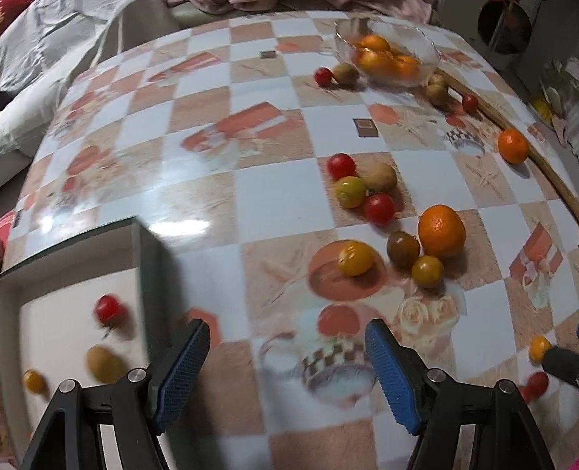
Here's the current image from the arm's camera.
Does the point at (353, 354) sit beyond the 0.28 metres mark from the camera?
no
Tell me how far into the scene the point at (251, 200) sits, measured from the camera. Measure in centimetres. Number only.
19.1
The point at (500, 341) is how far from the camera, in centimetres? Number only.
14.0
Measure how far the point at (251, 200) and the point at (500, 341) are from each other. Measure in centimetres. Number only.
22.2
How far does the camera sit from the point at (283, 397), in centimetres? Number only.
13.6
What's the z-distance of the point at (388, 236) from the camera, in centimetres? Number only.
17.7
